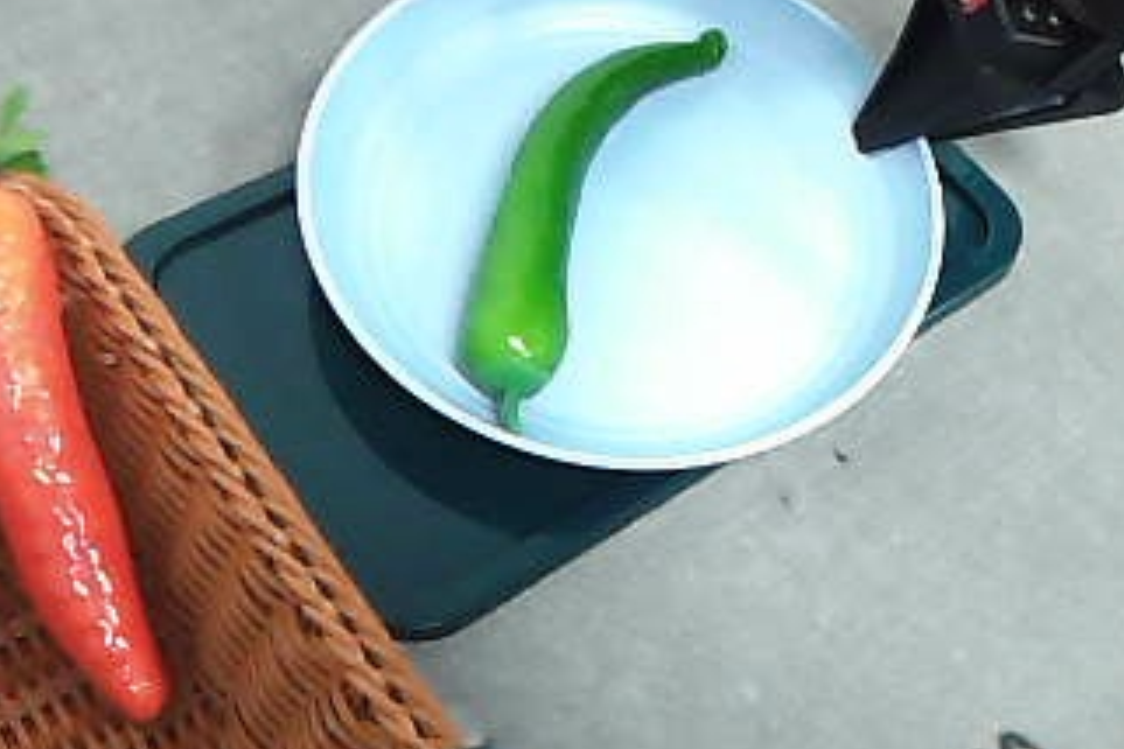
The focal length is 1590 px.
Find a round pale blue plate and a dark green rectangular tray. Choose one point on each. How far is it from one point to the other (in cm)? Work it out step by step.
Round pale blue plate: at (758, 257), depth ≈ 52.8 cm
Dark green rectangular tray: at (446, 519), depth ≈ 45.9 cm
Offset across the image ≈ 12.4 cm
Depth offset = 52.8 − 45.9 = 6.9 cm
Distance = √(offset across the image² + depth offset²) = √(12.4² + 6.9²) = 14.2 cm
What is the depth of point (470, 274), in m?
0.504
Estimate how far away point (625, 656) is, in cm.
44.9
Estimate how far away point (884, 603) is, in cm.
47.0
